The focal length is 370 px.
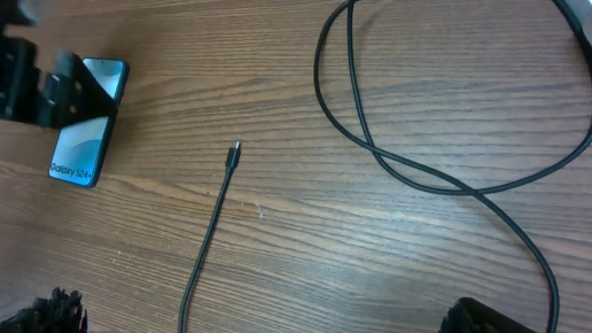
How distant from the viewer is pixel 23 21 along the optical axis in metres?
0.309

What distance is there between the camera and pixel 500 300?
0.291 m

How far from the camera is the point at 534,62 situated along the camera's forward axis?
1.058ft

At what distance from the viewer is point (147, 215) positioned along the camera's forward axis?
39.4 cm

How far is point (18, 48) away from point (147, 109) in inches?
5.90

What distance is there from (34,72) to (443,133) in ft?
1.145

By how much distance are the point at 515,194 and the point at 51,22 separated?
60.1cm

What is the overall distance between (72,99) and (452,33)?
342 millimetres

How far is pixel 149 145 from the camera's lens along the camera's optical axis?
1.352 ft

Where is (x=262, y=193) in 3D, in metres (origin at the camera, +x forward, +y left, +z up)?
(0.363, 0.033, -0.026)

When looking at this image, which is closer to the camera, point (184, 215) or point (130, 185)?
point (184, 215)

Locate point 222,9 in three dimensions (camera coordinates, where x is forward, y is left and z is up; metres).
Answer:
(0.425, 0.085, 0.179)

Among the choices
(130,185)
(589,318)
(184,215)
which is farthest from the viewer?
(130,185)

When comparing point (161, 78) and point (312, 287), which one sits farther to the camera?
point (161, 78)

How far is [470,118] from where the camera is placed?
0.326 m

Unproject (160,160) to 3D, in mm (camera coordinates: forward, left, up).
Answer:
(404, 151, 7)

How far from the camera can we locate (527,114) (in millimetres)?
315

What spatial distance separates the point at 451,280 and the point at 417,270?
2.7cm

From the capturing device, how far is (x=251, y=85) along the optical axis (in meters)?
0.392

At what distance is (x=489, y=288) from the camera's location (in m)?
0.294

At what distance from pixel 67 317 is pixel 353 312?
272 mm

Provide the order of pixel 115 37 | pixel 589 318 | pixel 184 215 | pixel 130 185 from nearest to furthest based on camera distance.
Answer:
1. pixel 589 318
2. pixel 184 215
3. pixel 130 185
4. pixel 115 37

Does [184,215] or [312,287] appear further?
[184,215]
